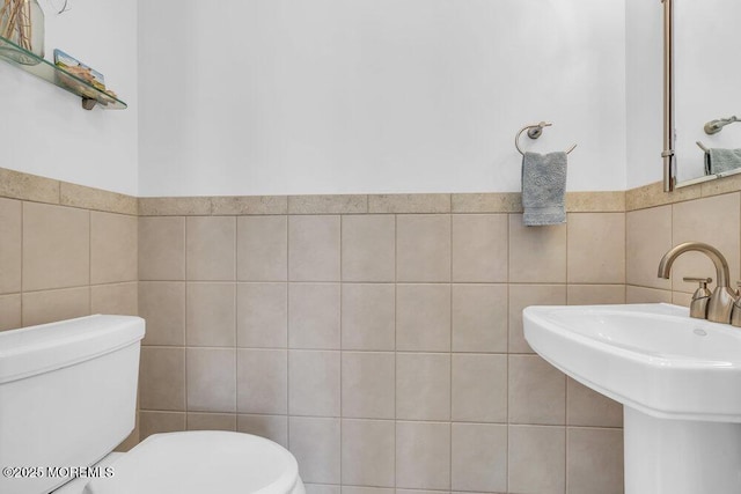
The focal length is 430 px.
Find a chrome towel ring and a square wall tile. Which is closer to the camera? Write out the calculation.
Chrome towel ring: pixel (535, 134), depth ≈ 120.9 cm
Square wall tile: pixel (56, 247), depth ≈ 103.4 cm
Compare the depths: 103.4 < 120.9
Closer: square wall tile
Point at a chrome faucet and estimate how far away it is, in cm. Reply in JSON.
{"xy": [721, 273], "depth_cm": 85.3}
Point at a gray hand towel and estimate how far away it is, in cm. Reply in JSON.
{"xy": [544, 189], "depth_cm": 115.1}
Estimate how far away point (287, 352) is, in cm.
126.0
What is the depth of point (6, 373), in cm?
75.2
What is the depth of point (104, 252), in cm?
117.7
